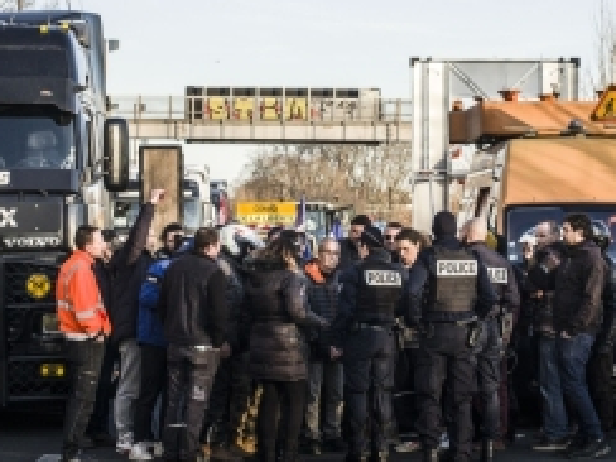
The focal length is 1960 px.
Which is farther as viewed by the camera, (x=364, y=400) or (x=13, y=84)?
(x=13, y=84)

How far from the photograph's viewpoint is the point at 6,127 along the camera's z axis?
1803 cm

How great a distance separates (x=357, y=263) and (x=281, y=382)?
3.55ft

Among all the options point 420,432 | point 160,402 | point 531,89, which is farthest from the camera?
point 531,89

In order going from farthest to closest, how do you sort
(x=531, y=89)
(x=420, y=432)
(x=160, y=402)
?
(x=531, y=89) > (x=160, y=402) > (x=420, y=432)

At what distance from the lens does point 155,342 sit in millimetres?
16043

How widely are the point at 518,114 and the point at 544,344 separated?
6168 millimetres

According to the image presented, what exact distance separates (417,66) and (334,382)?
11.0 meters

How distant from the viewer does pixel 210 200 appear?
46.5m

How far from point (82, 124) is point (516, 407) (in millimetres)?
4848

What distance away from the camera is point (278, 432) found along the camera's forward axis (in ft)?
50.6

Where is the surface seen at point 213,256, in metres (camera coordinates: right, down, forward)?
(-0.74, 0.20, 15.35)

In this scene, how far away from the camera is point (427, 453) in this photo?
47.8 feet

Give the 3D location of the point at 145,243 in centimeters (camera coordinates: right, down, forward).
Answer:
(-141, 11, 1701)

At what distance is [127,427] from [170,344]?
1.58m

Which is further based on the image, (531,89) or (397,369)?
(531,89)

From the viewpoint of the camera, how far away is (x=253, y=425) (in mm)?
16442

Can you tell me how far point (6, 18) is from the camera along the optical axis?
18916mm

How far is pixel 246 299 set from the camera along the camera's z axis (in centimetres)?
1540

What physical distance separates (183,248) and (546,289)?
312 cm

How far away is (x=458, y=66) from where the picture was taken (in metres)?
26.9

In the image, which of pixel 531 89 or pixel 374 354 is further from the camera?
pixel 531 89

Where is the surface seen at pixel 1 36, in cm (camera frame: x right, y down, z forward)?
(-287, -182, 1836)
